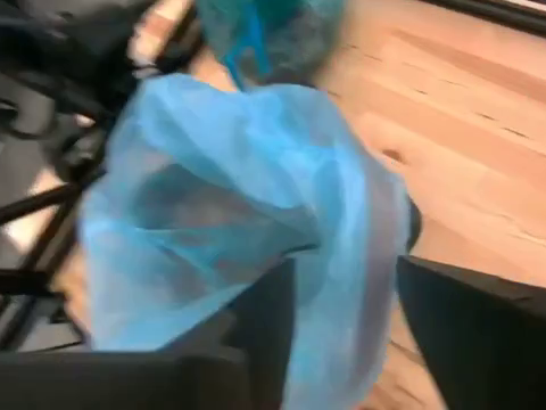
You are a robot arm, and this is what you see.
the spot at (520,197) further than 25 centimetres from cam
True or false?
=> True.
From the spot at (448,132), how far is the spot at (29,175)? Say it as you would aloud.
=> Two hundred eighteen centimetres.
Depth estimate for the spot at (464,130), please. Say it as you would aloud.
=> Forty-five centimetres.
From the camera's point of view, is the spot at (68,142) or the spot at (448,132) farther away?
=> The spot at (448,132).
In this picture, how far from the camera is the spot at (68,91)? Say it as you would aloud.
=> Thirty-five centimetres.
